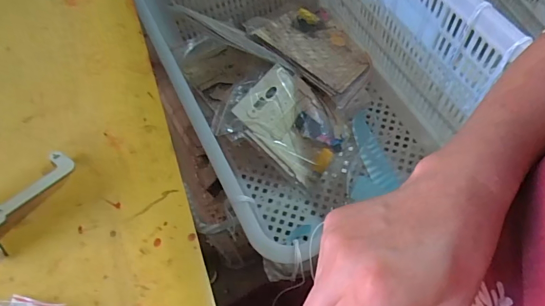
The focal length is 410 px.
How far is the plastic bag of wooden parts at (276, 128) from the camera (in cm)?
79.2
